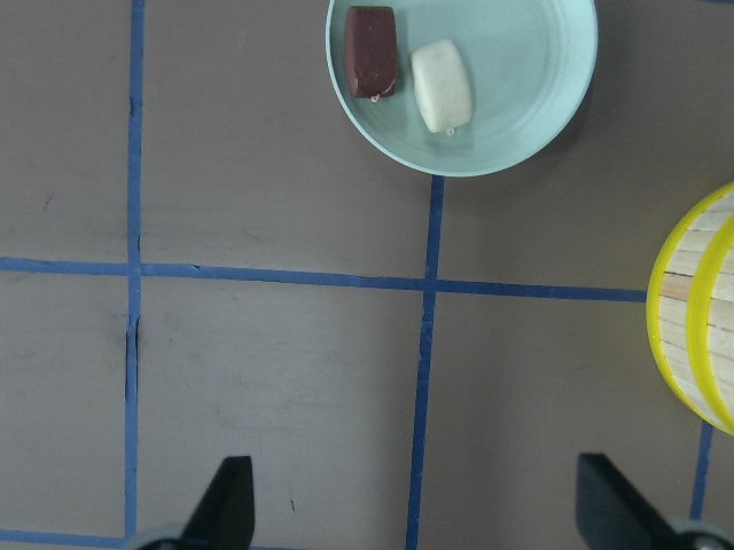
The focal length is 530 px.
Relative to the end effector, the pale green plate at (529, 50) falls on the right.
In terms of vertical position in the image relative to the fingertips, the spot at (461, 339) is further up.
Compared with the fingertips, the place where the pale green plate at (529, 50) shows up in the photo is higher.
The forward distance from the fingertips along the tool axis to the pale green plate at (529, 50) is 27 centimeters.
